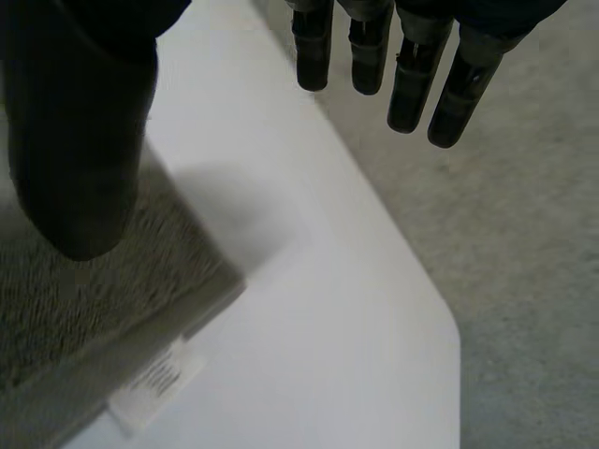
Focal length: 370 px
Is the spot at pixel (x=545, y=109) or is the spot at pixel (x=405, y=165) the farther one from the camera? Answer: The spot at pixel (x=405, y=165)
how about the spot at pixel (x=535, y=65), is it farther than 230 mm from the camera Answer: Yes
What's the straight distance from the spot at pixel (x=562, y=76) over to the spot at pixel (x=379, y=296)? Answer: 362 mm
